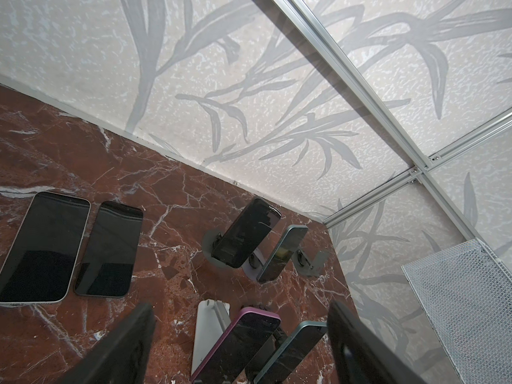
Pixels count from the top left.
What is the vertical displacement of the purple-edged phone seen at column 256, row 323 from the gripper axis in the gripper's own frame in m? Answer: Down 0.192 m.
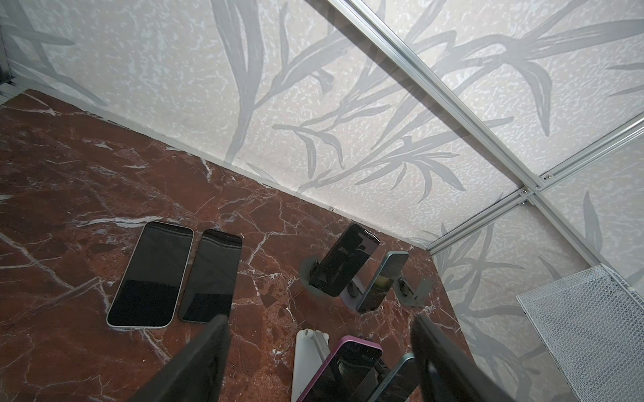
What is the vertical displacement of the purple case seen at column 347, row 338 from the gripper axis in the gripper's own frame in m? Answer: Down 0.190 m.
